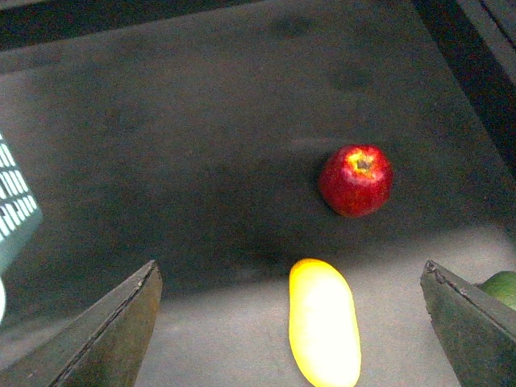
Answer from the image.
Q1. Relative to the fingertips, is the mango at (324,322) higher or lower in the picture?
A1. lower

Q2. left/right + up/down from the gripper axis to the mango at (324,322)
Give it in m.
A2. 0.049 m right, then 0.162 m down

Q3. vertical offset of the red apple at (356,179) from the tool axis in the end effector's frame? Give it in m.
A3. 0.068 m down

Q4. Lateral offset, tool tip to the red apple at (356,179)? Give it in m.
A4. 0.085 m right

